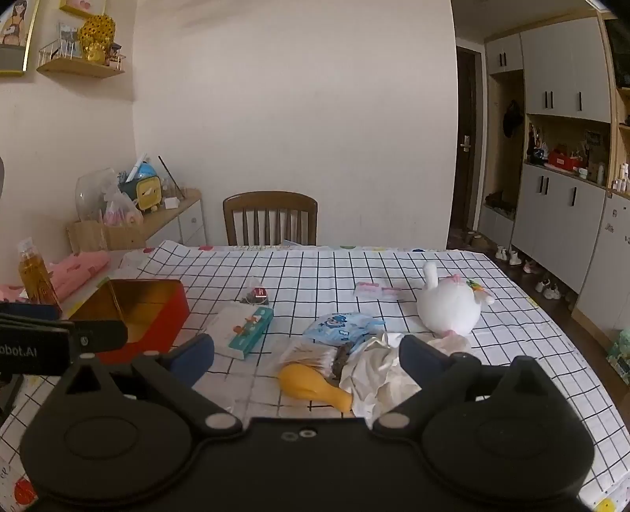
<question>Estimate, in the real 3D scene, the distance from the point at (265, 106) to the point at (160, 211). Report lengths in millimetres.</question>
<answer>660 mm</answer>
<question>Estimate, in the real 3D scene, the distance from the point at (536, 390) to the point at (362, 409). Report lengths in millimetres.</question>
<answer>266 mm</answer>
<question>Estimate, in the real 3D scene, the distance from the point at (217, 166) to the point at (314, 37). Report lengths in millimetres.</question>
<answer>774 mm</answer>
<question>Camera-to-point at (403, 176) range? Report lengths in millimetres.</question>
<answer>1326 mm</answer>
<question>How far does the point at (160, 211) lie from the point of view of this shot? Report lengths in millimetres.</question>
<answer>1091 mm</answer>
<question>Identify the one closer to the camera: the point at (362, 409) or the point at (217, 166).</question>
<answer>the point at (362, 409)</answer>
<question>Which one is farther, camera-wise: the point at (536, 390) or the point at (265, 106)?</question>
<answer>the point at (265, 106)</answer>
